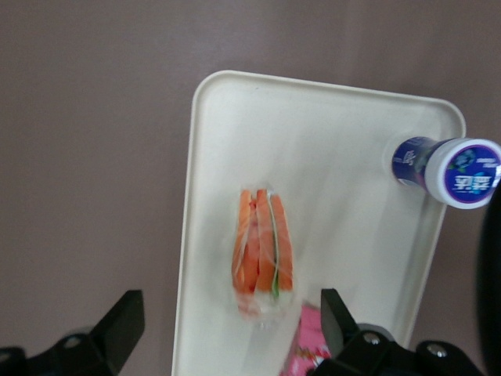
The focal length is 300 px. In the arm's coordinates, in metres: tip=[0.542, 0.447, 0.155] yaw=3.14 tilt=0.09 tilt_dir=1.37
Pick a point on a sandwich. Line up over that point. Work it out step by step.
Sandwich: pixel (262, 254)
Spot straight below the gripper: (245, 219)
Offset right in the image ≈ 0.015 m
Offset up in the image ≈ -0.013 m
Image right, in the arm's axes = (cos(yaw), sin(yaw)) = (cos(3.14), sin(3.14)) = (-1.000, 0.002)
Image up, in the arm's axes = (-sin(yaw), cos(yaw)) = (-0.002, -1.000)
Move = offset right · image right + offset up · image up = 0.015 · (-1.000, 0.002) + (-0.013) · (-0.002, -1.000) = (-0.015, 0.013) m
Target = tip + move = (0.542, 0.447) + (-0.015, 0.013) = (0.527, 0.460) m
Length of the move = √((-0.015)² + 0.013²) = 0.01985 m
Lined up before moving (within 0.02 m)? 0.01985 < 0.02, so yes
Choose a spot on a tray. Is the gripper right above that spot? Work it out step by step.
Tray: pixel (328, 142)
Spot straight below the gripper: (245, 219)
Offset right in the image ≈ 0.082 m
Offset up in the image ≈ 0.064 m
Image right, in the arm's axes = (cos(yaw), sin(yaw)) = (cos(3.14), sin(3.14)) = (-1.000, 0.002)
Image up, in the arm's axes = (-sin(yaw), cos(yaw)) = (-0.002, -1.000)
Move = offset right · image right + offset up · image up = 0.082 · (-1.000, 0.002) + 0.064 · (-0.002, -1.000) = (-0.082, -0.064) m
Target = tip + move = (0.542, 0.447) + (-0.082, -0.064) = (0.460, 0.383) m
Length of the move = √((-0.082)² + (-0.064)²) = 0.104 m
Lined up (within 0.02 m)? 0.104 ≥ 0.02, so no
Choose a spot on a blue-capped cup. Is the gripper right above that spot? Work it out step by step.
Blue-capped cup: pixel (454, 171)
Spot straight below the gripper: (245, 219)
Offset right in the image ≈ 0.159 m
Offset up in the image ≈ 0.045 m
Image right, in the arm's axes = (cos(yaw), sin(yaw)) = (cos(3.14), sin(3.14)) = (-1.000, 0.002)
Image up, in the arm's axes = (-sin(yaw), cos(yaw)) = (-0.002, -1.000)
Move = offset right · image right + offset up · image up = 0.159 · (-1.000, 0.002) + 0.045 · (-0.002, -1.000) = (-0.159, -0.045) m
Target = tip + move = (0.542, 0.447) + (-0.159, -0.045) = (0.383, 0.402) m
Length of the move = √((-0.159)² + (-0.045)²) = 0.165 m
Lined up (within 0.02 m)? 0.165 ≥ 0.02, so no
